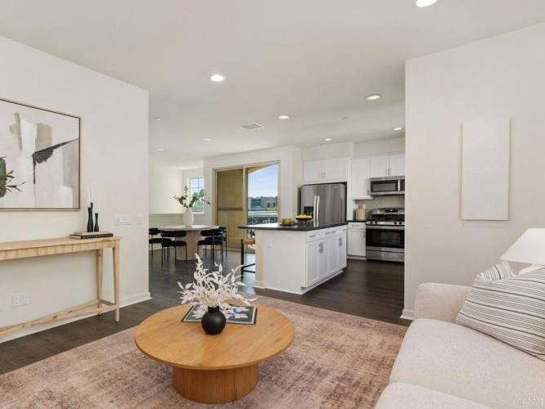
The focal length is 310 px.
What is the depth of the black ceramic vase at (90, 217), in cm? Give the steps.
Edges: (90, 202), (90, 232)
Real span ~ 30.8 cm
Span in the image = 232 - 202 = 30 px
Depth = focal length * real span / span in the image = 310 * 30.8 / 30 = 318.3 cm
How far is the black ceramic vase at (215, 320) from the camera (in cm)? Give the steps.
Edges: (213, 306), (213, 335)
Real span ~ 18.0 cm
Span in the image = 335 - 306 = 29 px
Depth = focal length * real span / span in the image = 310 * 18.0 / 29 = 192.4 cm
